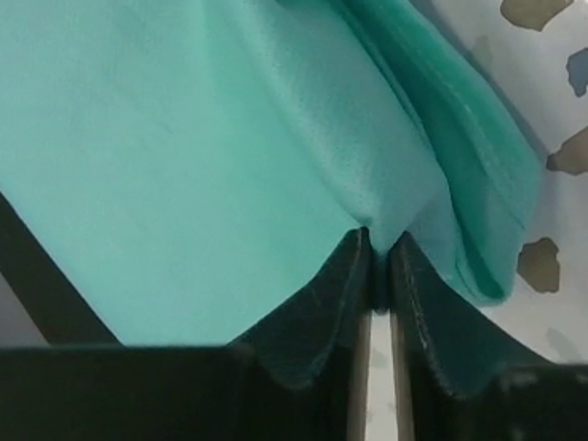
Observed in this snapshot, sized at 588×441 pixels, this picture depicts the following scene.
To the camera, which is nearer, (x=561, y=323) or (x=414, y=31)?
(x=414, y=31)

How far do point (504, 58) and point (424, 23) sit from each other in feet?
0.072

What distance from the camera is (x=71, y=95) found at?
23.2 cm

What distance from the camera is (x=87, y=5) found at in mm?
209

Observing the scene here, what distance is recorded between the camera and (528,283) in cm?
18.1

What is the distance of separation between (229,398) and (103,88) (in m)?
0.204

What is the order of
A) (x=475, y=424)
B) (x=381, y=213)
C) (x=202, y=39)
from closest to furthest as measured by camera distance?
1. (x=475, y=424)
2. (x=381, y=213)
3. (x=202, y=39)

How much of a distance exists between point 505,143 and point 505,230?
2.4 centimetres

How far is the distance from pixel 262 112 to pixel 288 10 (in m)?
0.039

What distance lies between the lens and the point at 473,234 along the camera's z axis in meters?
0.165

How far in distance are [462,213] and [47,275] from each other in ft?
1.051

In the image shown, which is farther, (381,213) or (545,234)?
(545,234)

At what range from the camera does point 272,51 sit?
14.1 cm

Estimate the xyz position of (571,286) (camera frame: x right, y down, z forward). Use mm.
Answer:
(79, 19, 172)

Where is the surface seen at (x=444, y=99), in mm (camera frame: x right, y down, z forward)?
(39, -31, 156)

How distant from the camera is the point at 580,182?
153mm

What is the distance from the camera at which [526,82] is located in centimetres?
14.9

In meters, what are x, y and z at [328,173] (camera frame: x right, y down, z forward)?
(0.008, -0.011, 0.139)

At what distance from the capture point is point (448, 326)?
87mm

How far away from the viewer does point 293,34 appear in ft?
0.471

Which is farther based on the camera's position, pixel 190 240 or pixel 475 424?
pixel 190 240

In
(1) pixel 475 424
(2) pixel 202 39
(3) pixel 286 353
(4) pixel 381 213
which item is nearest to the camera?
(1) pixel 475 424
